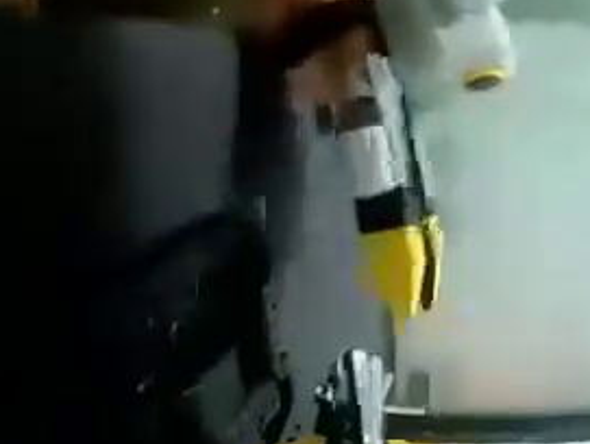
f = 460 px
<question>depth of the point at (569, 253)
In centimeters, please. Answer in a sentence.</question>
<answer>The point at (569, 253) sits 68.4 cm from the camera.</answer>
<question>For this image, determine the depth of the point at (247, 101). In centimeters, please. Answer in a sentence.</question>
<answer>The distance between the lens and the point at (247, 101) is 27.7 cm.</answer>
<question>Less than 30 cm from the camera: is that where the point at (560, 338) is? (yes/no)</question>
<answer>No.</answer>
<question>What's the z-distance of the point at (410, 290) from the camera? In centimeters, please. Answer in a sentence.</question>
<answer>In camera coordinates, the point at (410, 290) has a depth of 21.9 cm.</answer>
<question>distance camera the point at (475, 299)
In centimeters, please. Answer in a sentence.</question>
<answer>The point at (475, 299) sits 76.6 cm from the camera.</answer>
<question>what is distance of the point at (508, 327) to the camera
In centimeters, please. Answer in a sentence.</question>
<answer>Along the camera's viewing axis, the point at (508, 327) is 75.3 cm out.</answer>
